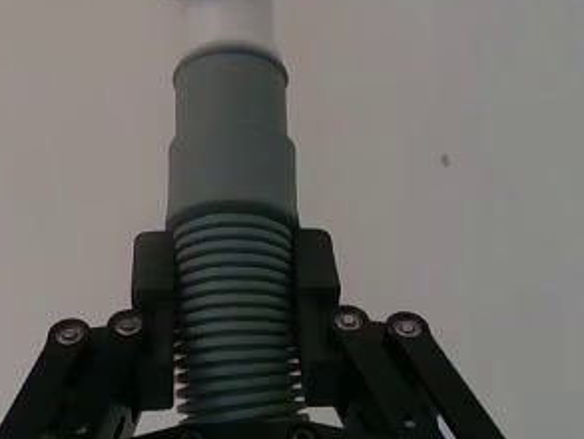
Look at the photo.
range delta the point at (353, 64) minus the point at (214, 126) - 22 cm
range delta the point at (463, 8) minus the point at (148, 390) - 18 cm
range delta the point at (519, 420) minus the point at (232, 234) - 15 cm
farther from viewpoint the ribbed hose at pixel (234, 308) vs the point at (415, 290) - the point at (415, 290)
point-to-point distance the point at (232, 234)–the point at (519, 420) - 20 cm
